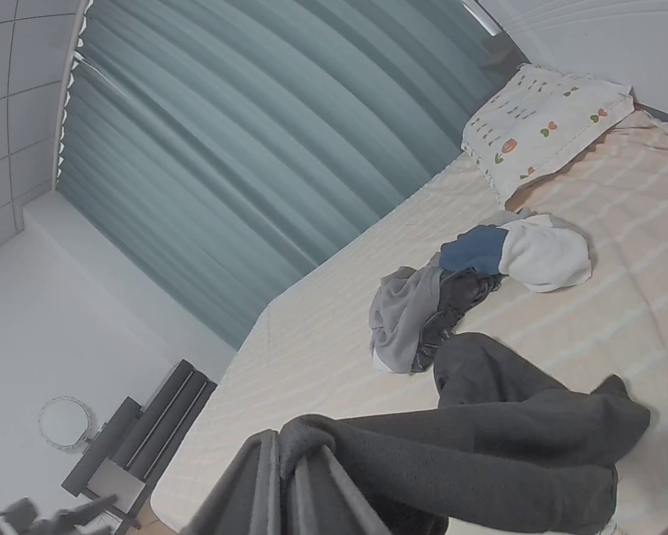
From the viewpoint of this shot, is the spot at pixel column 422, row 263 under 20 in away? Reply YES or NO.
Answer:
NO
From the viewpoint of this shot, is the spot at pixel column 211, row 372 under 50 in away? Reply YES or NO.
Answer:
NO
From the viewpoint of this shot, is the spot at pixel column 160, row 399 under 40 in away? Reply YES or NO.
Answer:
NO
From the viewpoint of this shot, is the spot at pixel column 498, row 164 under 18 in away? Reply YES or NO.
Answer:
NO
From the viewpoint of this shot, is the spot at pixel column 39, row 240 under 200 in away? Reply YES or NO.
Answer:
YES
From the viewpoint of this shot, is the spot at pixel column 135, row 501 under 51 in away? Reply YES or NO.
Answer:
NO
